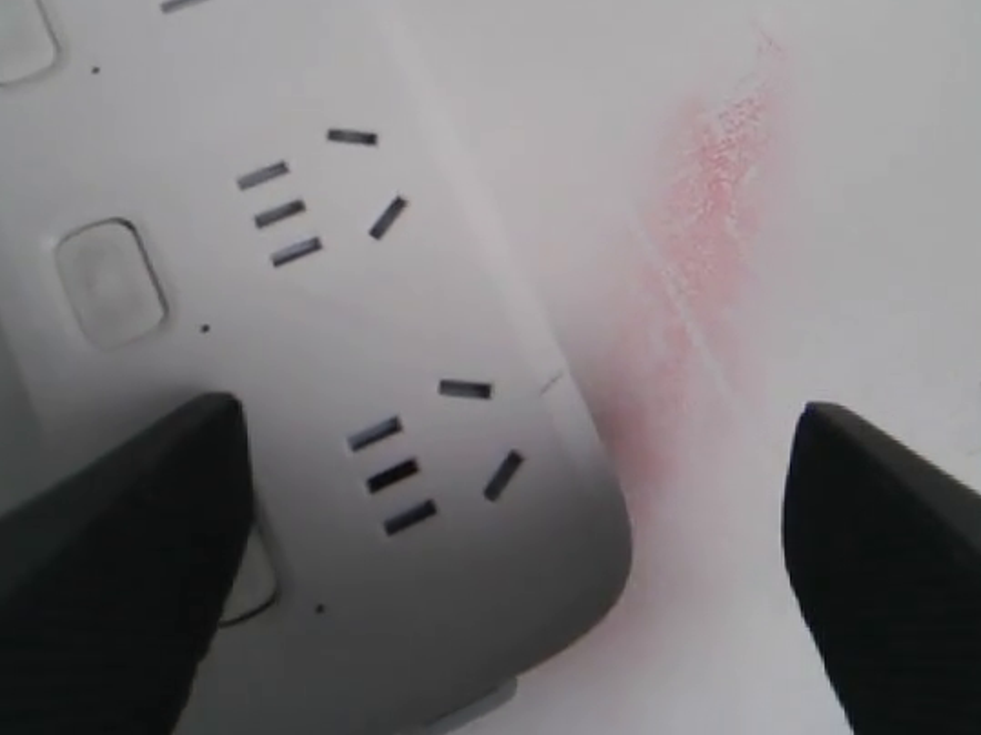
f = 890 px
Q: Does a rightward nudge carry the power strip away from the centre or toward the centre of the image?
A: toward the centre
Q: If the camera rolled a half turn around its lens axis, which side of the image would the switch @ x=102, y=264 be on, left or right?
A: right
